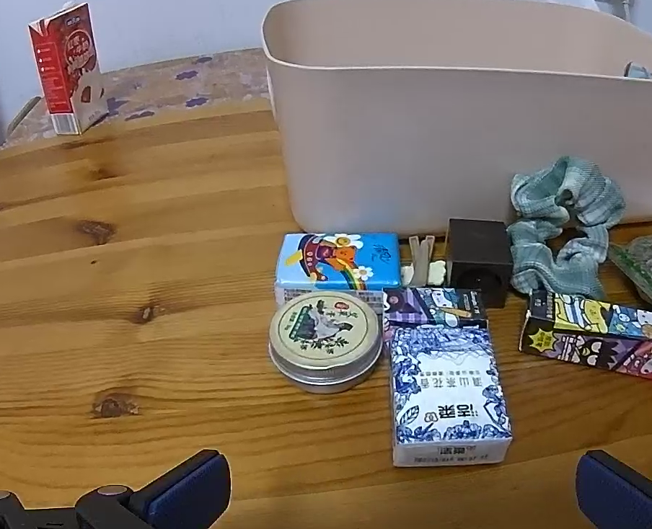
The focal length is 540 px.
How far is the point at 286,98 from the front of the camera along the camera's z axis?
0.264m

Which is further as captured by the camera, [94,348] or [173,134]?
[173,134]

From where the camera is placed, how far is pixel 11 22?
0.609 m

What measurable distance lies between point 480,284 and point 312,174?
107 millimetres

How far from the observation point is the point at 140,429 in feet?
0.766

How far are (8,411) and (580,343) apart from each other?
0.299m

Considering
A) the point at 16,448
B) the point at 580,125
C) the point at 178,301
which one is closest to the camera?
the point at 16,448

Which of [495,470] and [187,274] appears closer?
[495,470]

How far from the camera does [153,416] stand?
23.9 centimetres

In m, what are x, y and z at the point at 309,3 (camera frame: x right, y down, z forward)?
(-0.019, -0.207, 0.391)

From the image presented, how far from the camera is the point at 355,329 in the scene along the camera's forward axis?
9.64 inches

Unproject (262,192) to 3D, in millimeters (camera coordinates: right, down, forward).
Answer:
(-46, -52, 381)

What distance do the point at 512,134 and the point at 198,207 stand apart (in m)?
0.216

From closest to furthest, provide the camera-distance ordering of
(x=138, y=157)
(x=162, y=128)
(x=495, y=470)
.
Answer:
1. (x=495, y=470)
2. (x=138, y=157)
3. (x=162, y=128)

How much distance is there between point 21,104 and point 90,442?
662mm

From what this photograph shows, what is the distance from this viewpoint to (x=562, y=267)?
27.0 cm

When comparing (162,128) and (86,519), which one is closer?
(86,519)

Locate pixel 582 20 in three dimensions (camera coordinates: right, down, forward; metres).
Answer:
(0.216, -0.224, 0.402)

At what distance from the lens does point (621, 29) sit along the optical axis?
37.6 centimetres

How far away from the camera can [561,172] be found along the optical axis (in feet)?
0.904

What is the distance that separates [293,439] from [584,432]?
0.132 metres

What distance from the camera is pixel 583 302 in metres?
0.248

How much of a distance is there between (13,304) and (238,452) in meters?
0.199
